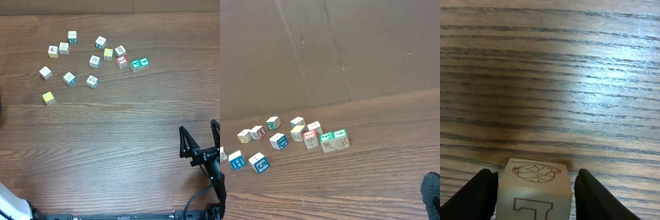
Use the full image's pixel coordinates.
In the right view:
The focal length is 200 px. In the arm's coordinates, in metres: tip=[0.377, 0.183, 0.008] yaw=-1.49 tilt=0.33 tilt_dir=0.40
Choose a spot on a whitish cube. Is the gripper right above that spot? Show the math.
Whitish cube: pixel (534, 174)
Going straight down, the gripper lands at: (527, 180)
Offset right in the image: about 0.004 m
Offset up in the image: about 0.005 m
Image right, in the arm's axes = (cos(yaw), sin(yaw)) = (cos(-1.49), sin(-1.49)) = (0.081, -0.997)
Image up, in the arm's axes = (-sin(yaw), cos(yaw)) = (0.997, 0.081)
Move = offset right * image right + offset up * image up = 0.004 * (0.081, -0.997) + 0.005 * (0.997, 0.081) = (0.005, -0.004) m
Target = tip + move = (0.377, 0.183) + (0.005, -0.004) = (0.382, 0.179) m
Length of the move = sqrt(0.005^2 + (-0.004)^2) = 0.006 m
Lined up (within 0.02 m)? 0.006 < 0.02, so yes
